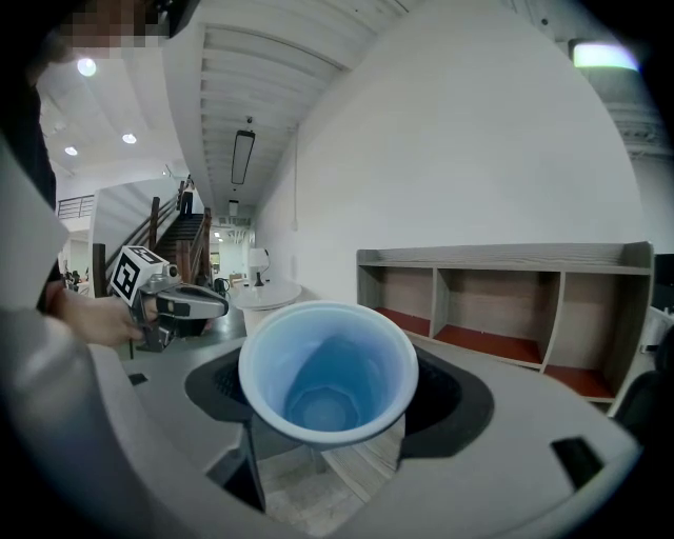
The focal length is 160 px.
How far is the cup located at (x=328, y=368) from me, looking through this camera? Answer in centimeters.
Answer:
Roughly 9.9 centimeters from the viewpoint.
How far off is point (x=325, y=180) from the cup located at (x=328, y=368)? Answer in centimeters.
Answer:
approx 120.1 centimeters
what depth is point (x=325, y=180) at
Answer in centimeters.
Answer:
Approximately 107.8 centimeters.
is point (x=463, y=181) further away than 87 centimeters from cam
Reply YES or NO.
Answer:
NO
